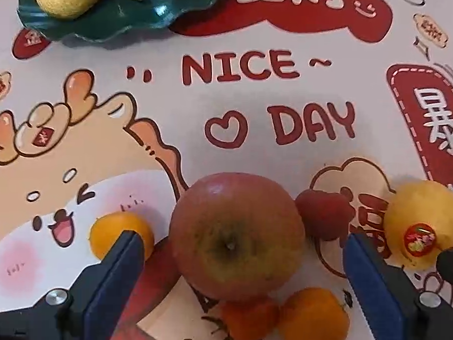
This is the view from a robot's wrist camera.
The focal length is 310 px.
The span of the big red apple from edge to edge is 6 cm.
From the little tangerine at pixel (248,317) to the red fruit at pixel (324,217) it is 7 cm.
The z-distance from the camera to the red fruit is 16 cm.
